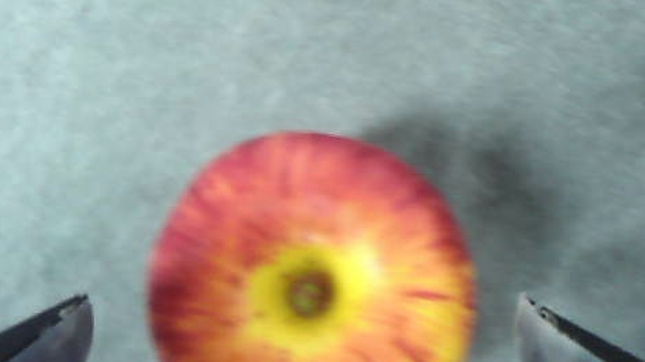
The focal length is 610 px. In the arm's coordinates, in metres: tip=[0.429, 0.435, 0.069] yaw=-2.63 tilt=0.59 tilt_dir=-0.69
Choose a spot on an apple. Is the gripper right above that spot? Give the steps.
Apple: pixel (312, 298)
Going straight down, the gripper lands at: (317, 312)
Offset right in the image ≈ 0.003 m
Offset up in the image ≈ 0.004 m
Image right, in the arm's axes = (cos(yaw), sin(yaw)) = (cos(-2.63), sin(-2.63)) = (-0.872, -0.490)
Image up, in the arm's axes = (-sin(yaw), cos(yaw)) = (0.490, -0.872)
Move = offset right · image right + offset up · image up = 0.003 · (-0.872, -0.490) + 0.004 · (0.490, -0.872) = (-0.001, -0.005) m
New position = tip + move = (0.429, 0.435) + (-0.001, -0.005) = (0.428, 0.430) m
Distance to move = √((-0.001)² + (-0.005)²) = 0.005 m
Lined up (within 0.02 m)? 0.005 < 0.02, so yes
